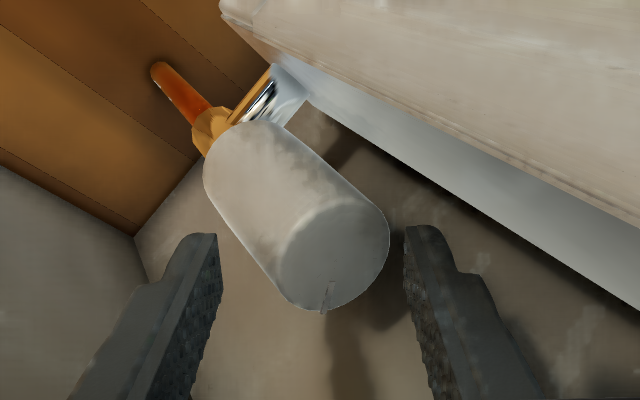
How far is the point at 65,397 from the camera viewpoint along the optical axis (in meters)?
0.21

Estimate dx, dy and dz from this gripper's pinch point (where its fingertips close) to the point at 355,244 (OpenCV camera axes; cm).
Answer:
(1.3, -0.4, 0.4)

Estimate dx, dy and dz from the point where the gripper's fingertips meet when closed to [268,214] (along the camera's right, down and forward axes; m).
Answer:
(-0.013, -0.013, 0.002)

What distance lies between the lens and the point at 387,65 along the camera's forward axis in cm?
13.2

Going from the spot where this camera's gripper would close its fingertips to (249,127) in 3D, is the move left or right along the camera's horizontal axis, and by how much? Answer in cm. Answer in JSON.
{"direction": "left", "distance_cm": 2.5}

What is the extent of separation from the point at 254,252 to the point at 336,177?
0.117 ft

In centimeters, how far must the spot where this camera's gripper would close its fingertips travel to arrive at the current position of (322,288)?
1.2

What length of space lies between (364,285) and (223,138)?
80 millimetres

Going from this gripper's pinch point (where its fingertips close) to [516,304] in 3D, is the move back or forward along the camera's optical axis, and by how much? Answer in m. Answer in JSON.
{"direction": "forward", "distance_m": 0.026}

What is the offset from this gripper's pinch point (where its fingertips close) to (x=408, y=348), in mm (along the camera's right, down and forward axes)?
(36, 39, 44)

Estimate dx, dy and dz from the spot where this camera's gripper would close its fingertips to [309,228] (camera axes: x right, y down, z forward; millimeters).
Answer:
(-1, -9, -7)

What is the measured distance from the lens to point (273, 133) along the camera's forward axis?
202 mm

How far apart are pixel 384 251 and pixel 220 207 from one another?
6.4 cm

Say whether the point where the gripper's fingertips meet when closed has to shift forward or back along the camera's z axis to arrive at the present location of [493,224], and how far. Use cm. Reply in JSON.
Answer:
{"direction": "forward", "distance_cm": 4.8}

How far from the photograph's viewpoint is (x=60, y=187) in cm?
37.0

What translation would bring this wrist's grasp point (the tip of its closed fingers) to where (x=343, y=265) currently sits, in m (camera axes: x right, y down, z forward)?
(0.010, 0.003, 0.005)

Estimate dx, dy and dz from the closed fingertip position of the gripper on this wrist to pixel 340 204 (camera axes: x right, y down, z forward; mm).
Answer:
(8, -16, -5)

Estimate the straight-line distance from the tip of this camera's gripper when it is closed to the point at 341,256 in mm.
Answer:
10

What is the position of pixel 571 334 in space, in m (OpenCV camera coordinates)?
(0.080, 0.043, 0.172)

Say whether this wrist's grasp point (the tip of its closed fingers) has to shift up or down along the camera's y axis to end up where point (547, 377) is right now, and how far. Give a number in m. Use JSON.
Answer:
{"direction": "down", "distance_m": 0.038}
